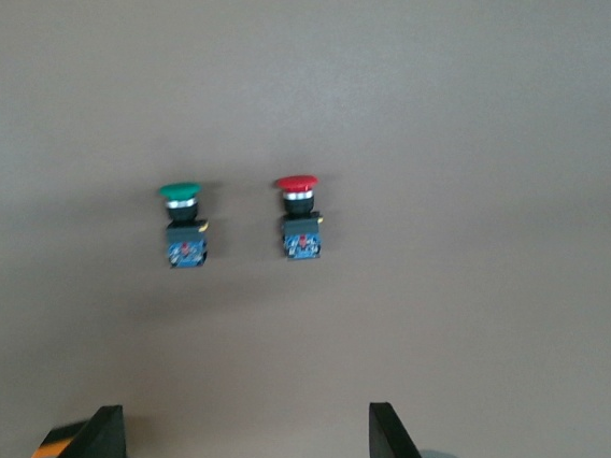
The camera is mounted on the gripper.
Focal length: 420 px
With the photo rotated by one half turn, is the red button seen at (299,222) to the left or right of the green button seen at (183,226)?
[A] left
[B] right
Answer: A
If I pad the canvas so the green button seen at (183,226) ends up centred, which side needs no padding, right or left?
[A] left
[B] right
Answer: B
